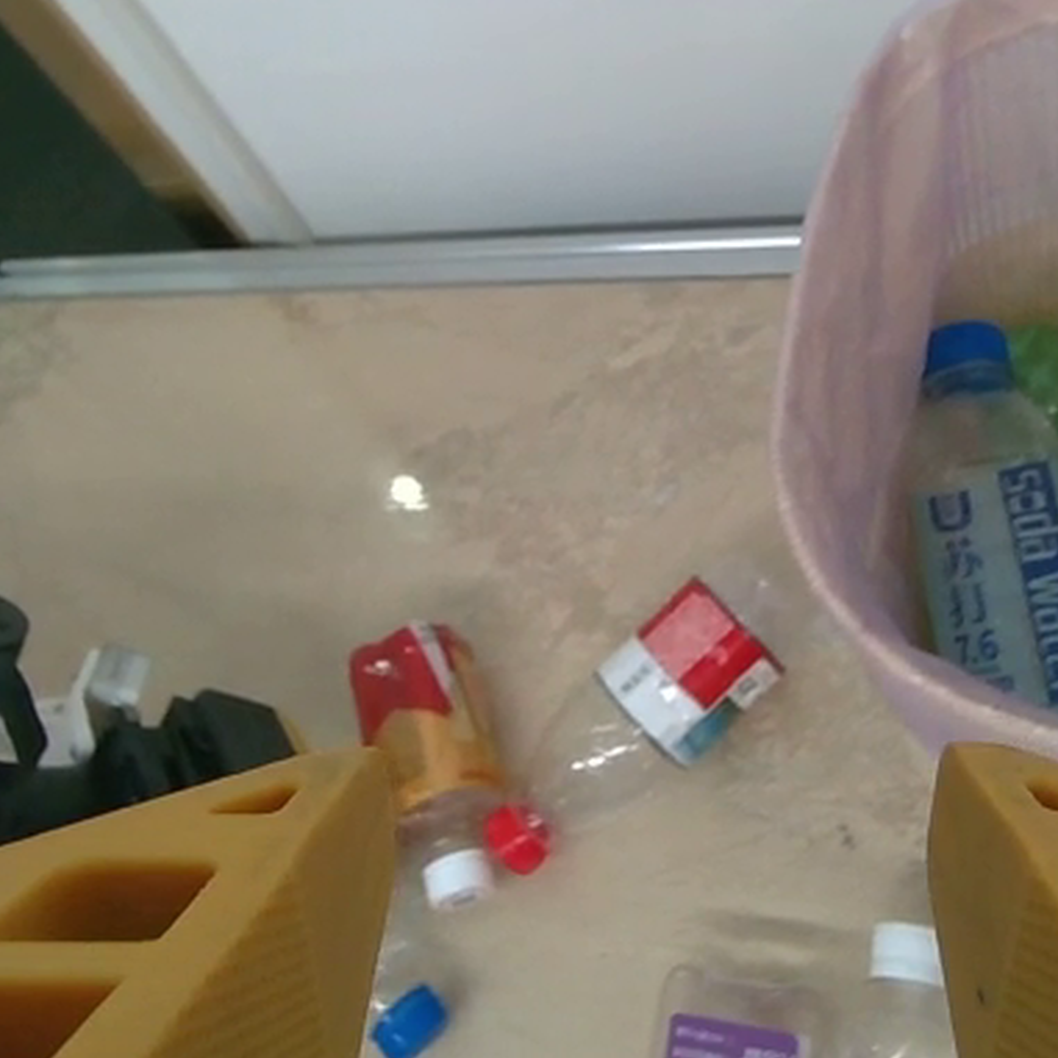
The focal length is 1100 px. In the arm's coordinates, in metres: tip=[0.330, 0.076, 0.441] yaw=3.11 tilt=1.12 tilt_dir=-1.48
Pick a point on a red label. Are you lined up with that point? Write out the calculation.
Red label: at (695, 637)
Where the gripper would land, going straight down: below the picture
Error right in the picture: about -0.077 m
Error up in the picture: about 0.180 m
Picture right, in the arm's axes = (cos(yaw), sin(yaw)) = (cos(3.11), sin(3.11)) = (-1.000, 0.032)
Picture up, in the arm's axes = (-sin(yaw), cos(yaw)) = (-0.032, -1.000)
Move = error right * picture right + error up * picture up = -0.077 * (-1.000, 0.032) + 0.180 * (-0.032, -1.000) = (0.071, -0.182) m
Target = tip + move = (0.330, 0.076) + (0.071, -0.182) = (0.401, -0.106) m
Distance to move = sqrt(0.071^2 + (-0.182)^2) = 0.195 m
Lined up (within 0.02 m)? 0.195 >= 0.02, so no
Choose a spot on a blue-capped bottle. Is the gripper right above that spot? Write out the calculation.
Blue-capped bottle: at (1009, 573)
Where the gripper would land, going straight down: below the picture
Error right in the picture: about 0.052 m
Error up in the picture: about 0.131 m
Picture right, in the arm's axes = (cos(yaw), sin(yaw)) = (cos(3.11), sin(3.11)) = (-1.000, 0.032)
Picture up, in the arm's axes = (-sin(yaw), cos(yaw)) = (-0.032, -1.000)
Move = error right * picture right + error up * picture up = 0.052 * (-1.000, 0.032) + 0.131 * (-0.032, -1.000) = (-0.056, -0.129) m
Target = tip + move = (0.330, 0.076) + (-0.056, -0.129) = (0.274, -0.053) m
Distance to move = sqrt((-0.056)^2 + (-0.129)^2) = 0.141 m
Lined up (within 0.02 m)? 0.141 >= 0.02, so no
